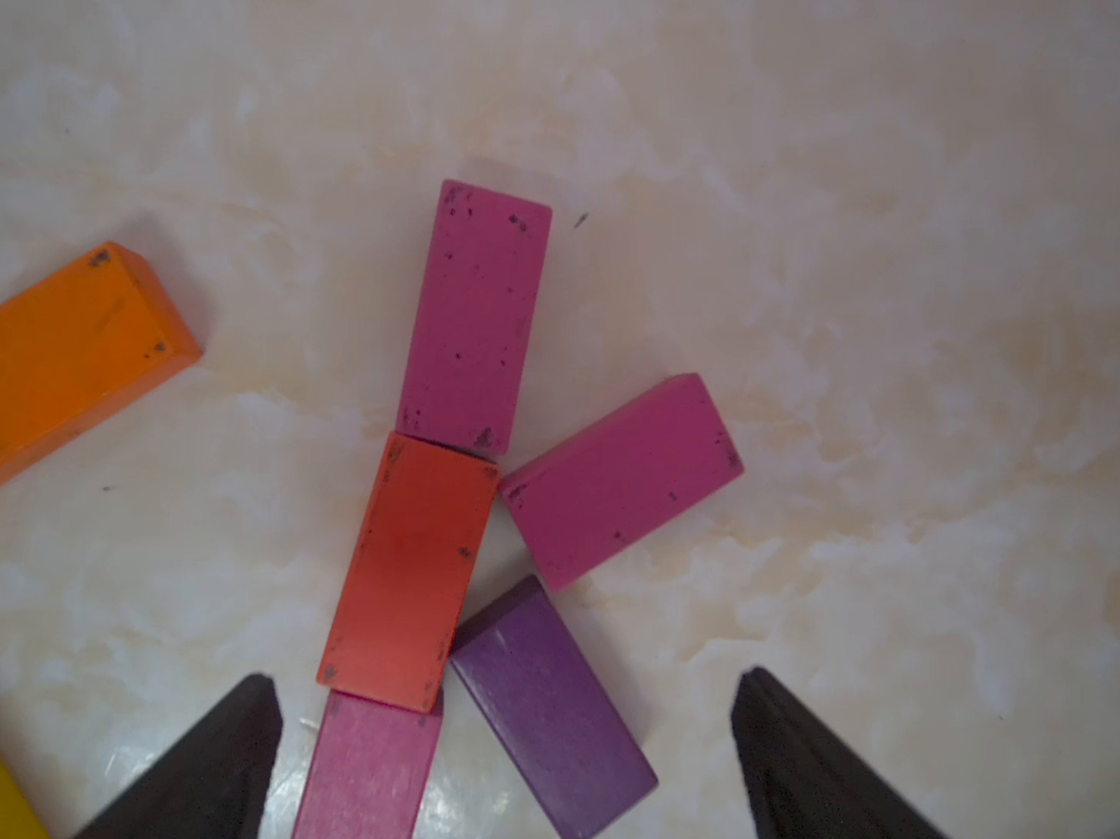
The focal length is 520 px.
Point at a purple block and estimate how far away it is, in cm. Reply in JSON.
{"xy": [522, 668], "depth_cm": 13.3}
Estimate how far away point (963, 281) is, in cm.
16.0
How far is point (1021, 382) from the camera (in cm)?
16.3
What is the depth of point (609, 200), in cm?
14.8
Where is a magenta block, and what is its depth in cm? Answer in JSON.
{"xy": [491, 229], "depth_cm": 12.9}
